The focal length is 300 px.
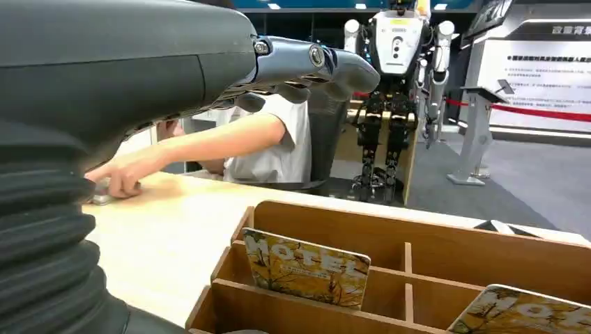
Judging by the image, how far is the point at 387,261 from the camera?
17.0cm

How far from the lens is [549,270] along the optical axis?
151 mm

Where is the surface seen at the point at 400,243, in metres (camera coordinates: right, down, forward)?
(0.058, 0.041, 0.167)

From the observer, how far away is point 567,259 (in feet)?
0.485

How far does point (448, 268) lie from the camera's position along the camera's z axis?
163 millimetres

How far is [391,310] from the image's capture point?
0.148 metres

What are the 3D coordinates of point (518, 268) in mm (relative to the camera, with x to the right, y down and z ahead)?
(115, 51, 154)

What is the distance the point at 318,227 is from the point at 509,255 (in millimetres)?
100

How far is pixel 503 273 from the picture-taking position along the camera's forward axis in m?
0.156

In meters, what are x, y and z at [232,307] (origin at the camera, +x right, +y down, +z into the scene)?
(-0.030, 0.068, 0.147)

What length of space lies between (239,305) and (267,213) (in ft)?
0.180

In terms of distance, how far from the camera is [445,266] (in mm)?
163

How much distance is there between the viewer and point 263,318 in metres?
0.144

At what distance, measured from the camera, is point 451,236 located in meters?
0.159
